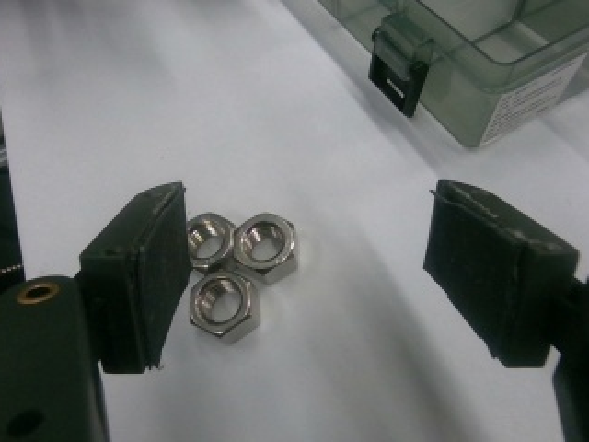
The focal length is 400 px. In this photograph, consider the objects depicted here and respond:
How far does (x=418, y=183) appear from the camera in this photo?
0.150 meters

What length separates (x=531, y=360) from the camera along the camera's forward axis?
75 mm

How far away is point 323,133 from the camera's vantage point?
16.7 cm

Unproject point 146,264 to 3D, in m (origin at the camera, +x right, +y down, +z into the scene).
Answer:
(-0.027, 0.008, 0.072)

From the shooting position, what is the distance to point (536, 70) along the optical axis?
4.81 inches

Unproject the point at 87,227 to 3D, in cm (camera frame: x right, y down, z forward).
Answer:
(-8.5, 0.3, 16.2)

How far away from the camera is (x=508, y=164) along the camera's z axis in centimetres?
14.9

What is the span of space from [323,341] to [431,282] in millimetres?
40

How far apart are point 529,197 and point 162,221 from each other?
12.5cm

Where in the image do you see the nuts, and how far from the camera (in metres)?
[236, 271], 0.139 metres

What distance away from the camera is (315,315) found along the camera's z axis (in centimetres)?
13.2

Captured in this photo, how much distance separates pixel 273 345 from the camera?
0.424 ft

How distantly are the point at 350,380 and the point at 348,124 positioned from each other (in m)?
0.100

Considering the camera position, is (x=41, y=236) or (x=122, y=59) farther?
(x=122, y=59)

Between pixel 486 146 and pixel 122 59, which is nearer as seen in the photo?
pixel 486 146

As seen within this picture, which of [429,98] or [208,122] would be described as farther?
[208,122]

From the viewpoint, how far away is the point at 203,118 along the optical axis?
0.594ft

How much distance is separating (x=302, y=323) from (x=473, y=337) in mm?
52
